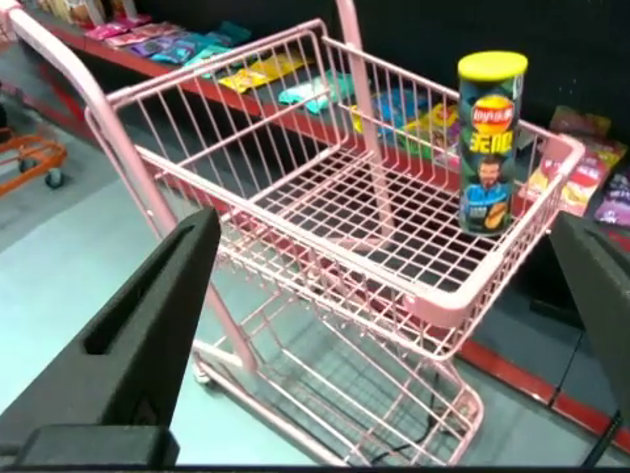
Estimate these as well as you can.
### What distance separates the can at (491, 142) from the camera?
Roughly 45.5 cm

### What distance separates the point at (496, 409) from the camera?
Roughly 95.2 cm

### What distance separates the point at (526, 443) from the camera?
Roughly 89.0 cm

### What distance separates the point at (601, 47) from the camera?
Roughly 75.4 cm

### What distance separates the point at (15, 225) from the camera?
Roughly 159.3 cm

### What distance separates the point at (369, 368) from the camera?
Roughly 102.2 cm

